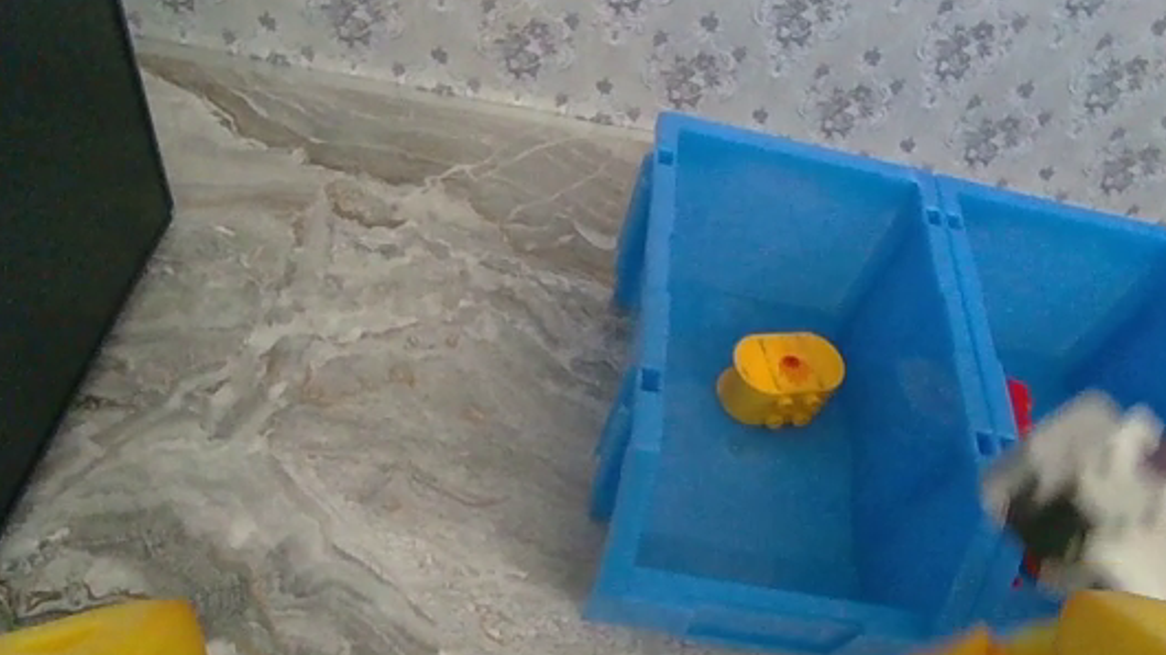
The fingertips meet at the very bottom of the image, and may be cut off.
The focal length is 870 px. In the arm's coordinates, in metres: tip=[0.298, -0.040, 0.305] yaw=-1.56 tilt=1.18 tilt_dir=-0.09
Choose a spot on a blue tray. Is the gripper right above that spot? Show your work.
Blue tray: at (832, 539)
Spot straight below the gripper: below the picture
Error right in the picture: about 0.173 m
Error up in the picture: about 0.170 m
Picture right, in the arm's axes = (cos(yaw), sin(yaw)) = (cos(-1.56), sin(-1.56)) = (0.011, -1.000)
Picture up, in the arm's axes = (-sin(yaw), cos(yaw)) = (1.000, 0.011)
Move = error right * picture right + error up * picture up = 0.173 * (0.011, -1.000) + 0.170 * (1.000, 0.011) = (0.172, -0.171) m
Goal = tip + move = (0.298, -0.040) + (0.172, -0.171) = (0.470, -0.211) m
Length of the move = sqrt(0.172^2 + (-0.171)^2) = 0.243 m
Lined up (within 0.02 m)? 0.243 >= 0.02, so no
